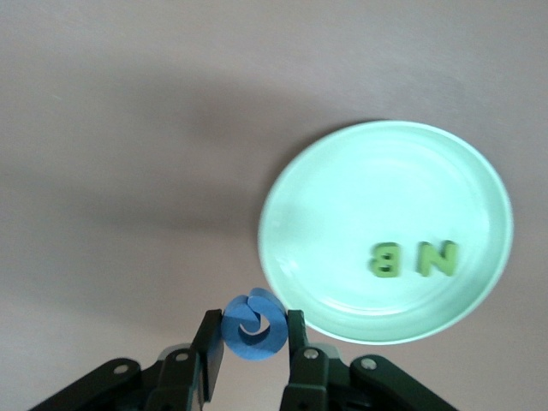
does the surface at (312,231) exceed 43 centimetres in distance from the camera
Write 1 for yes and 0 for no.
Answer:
0
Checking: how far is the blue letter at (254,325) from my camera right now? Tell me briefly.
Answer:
Roughly 15.1 centimetres.
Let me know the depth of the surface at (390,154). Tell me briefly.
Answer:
I'd estimate 26.6 centimetres.
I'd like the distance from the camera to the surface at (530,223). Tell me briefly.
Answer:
I'd estimate 27.8 centimetres.
